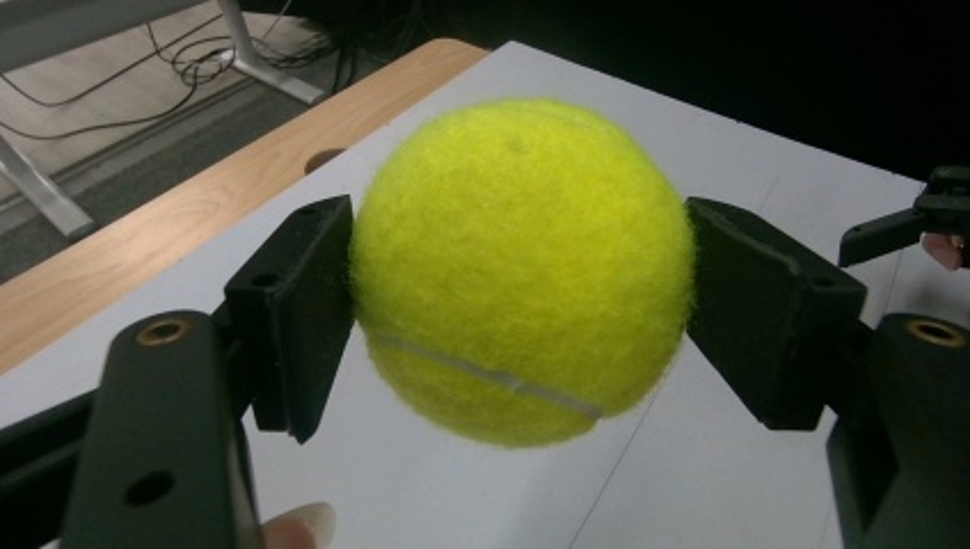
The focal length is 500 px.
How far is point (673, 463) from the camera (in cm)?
25.1
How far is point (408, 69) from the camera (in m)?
0.548
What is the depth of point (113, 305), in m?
0.307
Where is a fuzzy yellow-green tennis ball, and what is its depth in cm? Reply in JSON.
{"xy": [520, 268], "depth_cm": 8.5}
